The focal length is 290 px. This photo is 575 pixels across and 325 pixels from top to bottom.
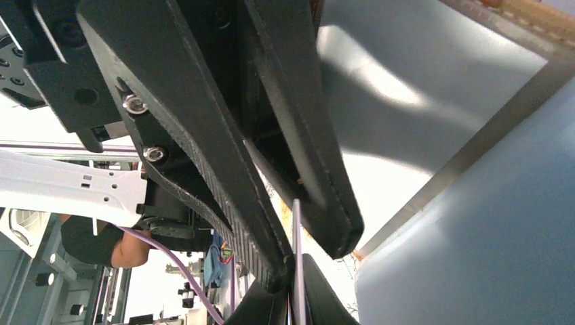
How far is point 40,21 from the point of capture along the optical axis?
72mm

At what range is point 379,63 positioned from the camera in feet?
0.41

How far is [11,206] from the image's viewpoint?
0.31m

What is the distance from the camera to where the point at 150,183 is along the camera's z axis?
14.84 inches

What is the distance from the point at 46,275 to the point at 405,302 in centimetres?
430.3

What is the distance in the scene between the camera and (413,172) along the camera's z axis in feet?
0.34

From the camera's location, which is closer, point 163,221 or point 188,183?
point 188,183

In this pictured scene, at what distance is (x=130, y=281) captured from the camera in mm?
3118

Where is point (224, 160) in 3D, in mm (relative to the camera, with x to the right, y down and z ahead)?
(-14, -1, 62)

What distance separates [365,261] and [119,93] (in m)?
0.12

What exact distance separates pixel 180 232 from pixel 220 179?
371 millimetres

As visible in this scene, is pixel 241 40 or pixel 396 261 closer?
pixel 241 40

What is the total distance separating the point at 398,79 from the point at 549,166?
62 mm

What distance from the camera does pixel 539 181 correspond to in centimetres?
6.5

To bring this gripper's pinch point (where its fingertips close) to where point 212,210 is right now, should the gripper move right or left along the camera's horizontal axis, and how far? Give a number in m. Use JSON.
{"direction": "left", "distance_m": 0.024}

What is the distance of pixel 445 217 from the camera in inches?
3.54

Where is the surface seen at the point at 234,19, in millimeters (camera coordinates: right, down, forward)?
(-17, -44, 88)

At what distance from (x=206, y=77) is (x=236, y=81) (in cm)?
3.4

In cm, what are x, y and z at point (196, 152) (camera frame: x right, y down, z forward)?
(-2.0, -0.3, 6.4)

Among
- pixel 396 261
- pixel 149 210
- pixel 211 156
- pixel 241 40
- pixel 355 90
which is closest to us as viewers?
pixel 211 156

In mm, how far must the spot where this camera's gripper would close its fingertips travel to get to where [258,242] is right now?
39

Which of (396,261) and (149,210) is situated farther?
(149,210)

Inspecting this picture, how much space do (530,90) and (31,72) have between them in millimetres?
131

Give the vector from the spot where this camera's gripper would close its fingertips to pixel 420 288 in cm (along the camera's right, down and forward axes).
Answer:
(4.3, 0.8, 0.4)

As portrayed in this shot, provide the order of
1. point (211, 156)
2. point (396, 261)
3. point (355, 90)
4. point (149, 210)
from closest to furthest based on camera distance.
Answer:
point (211, 156), point (396, 261), point (355, 90), point (149, 210)

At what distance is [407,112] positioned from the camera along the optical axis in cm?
10.8

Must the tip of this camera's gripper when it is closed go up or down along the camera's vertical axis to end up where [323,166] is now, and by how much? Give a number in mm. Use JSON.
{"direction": "up", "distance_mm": 34}
